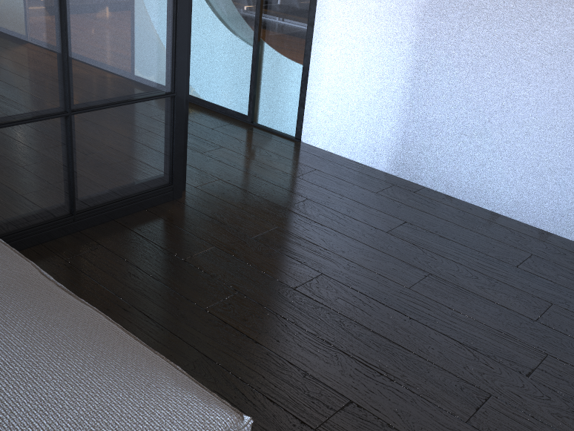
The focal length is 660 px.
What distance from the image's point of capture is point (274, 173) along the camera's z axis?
302 centimetres

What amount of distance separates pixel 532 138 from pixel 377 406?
1.49 meters

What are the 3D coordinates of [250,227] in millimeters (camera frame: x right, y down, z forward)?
(-140, 45, 2502)

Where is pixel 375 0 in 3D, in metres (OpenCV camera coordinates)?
(0.40, -0.96, 2.96)

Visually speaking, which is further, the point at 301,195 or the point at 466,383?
the point at 301,195

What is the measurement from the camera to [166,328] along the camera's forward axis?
6.13ft

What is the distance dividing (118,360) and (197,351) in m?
0.64

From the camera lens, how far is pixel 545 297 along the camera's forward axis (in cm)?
225

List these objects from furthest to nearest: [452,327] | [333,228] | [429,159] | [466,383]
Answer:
[429,159] > [333,228] > [452,327] > [466,383]

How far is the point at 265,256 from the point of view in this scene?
2.31 m

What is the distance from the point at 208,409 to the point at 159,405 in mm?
80

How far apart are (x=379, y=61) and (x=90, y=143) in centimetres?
143

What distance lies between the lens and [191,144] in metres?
3.26

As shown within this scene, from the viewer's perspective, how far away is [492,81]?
2.72 meters

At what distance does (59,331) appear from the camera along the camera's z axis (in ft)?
3.93

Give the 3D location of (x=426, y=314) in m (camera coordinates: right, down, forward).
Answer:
(0.44, 0.31, 2.08)

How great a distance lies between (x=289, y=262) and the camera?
228 cm

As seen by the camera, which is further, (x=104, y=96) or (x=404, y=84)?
(x=404, y=84)

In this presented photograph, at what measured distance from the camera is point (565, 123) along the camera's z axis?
258cm

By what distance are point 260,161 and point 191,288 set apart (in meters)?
1.20

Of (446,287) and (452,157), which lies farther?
(452,157)

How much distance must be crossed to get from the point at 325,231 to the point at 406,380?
0.87m

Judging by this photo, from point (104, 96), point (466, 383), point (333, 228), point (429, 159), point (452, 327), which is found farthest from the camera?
point (429, 159)
